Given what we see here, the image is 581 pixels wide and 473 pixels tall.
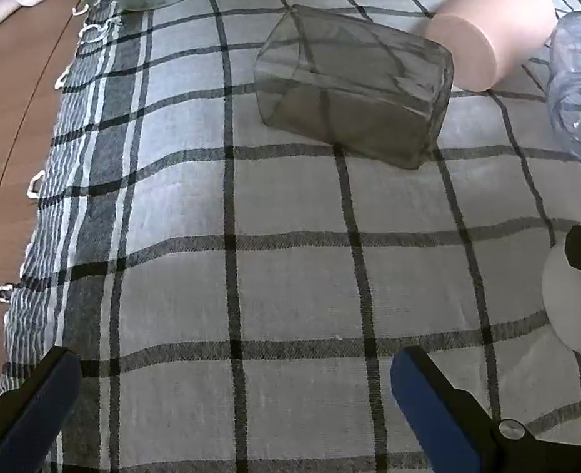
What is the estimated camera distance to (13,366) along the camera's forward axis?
15.6 cm

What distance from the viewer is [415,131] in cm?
16.9

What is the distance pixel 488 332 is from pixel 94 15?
0.416m

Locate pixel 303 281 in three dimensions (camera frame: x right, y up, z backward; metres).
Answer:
(0.006, -0.021, -0.178)

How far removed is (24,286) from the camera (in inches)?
6.98

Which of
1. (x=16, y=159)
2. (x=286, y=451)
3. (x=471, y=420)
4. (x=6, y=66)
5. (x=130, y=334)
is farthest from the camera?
(x=6, y=66)

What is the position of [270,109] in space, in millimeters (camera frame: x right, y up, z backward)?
(-10, 69, -201)

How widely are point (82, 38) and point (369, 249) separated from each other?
0.312m

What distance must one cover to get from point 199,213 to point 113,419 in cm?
11.1

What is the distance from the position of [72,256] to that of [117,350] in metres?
0.061

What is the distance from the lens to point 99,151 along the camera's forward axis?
21.7 cm

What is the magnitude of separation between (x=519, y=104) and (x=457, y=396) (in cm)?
23.2

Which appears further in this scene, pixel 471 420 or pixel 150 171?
pixel 150 171

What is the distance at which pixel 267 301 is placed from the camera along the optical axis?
0.174 metres

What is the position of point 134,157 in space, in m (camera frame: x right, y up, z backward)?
(-0.092, 0.048, -0.212)

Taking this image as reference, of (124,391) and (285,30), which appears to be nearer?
(124,391)

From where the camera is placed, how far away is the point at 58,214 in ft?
0.645

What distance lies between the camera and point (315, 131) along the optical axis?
204 mm

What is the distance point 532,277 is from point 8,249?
0.307 meters

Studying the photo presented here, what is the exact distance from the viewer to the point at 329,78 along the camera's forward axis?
0.550 feet

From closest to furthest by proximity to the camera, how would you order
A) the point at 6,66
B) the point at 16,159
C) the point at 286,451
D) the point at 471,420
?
the point at 471,420 < the point at 286,451 < the point at 16,159 < the point at 6,66

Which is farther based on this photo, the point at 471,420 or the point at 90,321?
the point at 90,321

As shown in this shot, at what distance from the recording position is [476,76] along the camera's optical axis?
0.215 m
